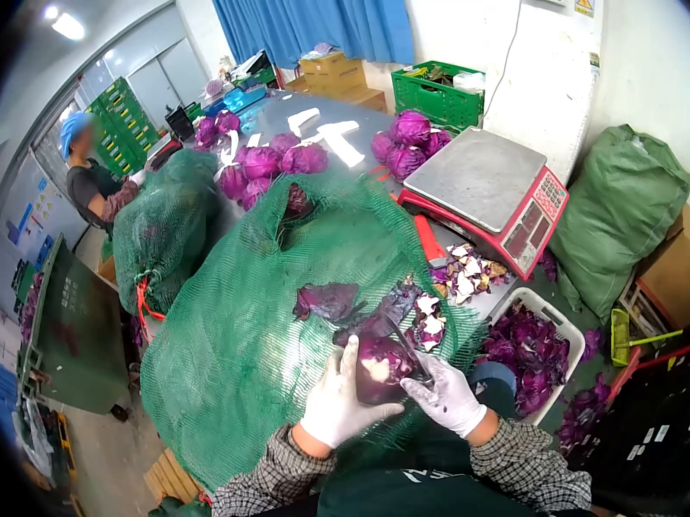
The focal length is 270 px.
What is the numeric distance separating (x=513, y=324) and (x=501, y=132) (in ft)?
2.79

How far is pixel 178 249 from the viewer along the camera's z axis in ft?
1.85

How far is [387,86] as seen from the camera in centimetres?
188.5

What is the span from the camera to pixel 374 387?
31.8 cm

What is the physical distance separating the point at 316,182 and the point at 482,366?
624 mm

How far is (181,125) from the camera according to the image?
137.0 cm

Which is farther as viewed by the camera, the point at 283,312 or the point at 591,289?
the point at 591,289

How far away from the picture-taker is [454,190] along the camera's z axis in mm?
460

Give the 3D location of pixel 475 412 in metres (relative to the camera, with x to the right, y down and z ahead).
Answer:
(0.155, 0.189, 0.253)

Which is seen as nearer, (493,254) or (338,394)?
(338,394)

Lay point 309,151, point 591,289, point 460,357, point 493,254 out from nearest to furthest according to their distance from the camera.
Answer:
point 460,357, point 493,254, point 309,151, point 591,289

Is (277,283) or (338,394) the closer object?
(338,394)

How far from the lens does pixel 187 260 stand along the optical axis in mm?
621

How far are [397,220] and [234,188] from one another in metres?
0.52

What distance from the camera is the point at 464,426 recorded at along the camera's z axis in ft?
0.81

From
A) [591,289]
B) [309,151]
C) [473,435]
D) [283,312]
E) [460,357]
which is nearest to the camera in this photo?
[473,435]

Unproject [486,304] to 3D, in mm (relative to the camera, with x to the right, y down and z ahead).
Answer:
(257, 85, 428)

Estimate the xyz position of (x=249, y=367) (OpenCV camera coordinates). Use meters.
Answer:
(-0.178, 0.197, 0.433)

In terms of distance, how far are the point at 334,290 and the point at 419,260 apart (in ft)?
0.58

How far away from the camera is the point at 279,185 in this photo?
0.56 meters

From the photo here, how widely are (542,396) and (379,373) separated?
842 millimetres

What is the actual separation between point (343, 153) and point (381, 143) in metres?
0.18

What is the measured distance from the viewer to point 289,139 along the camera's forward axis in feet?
2.46
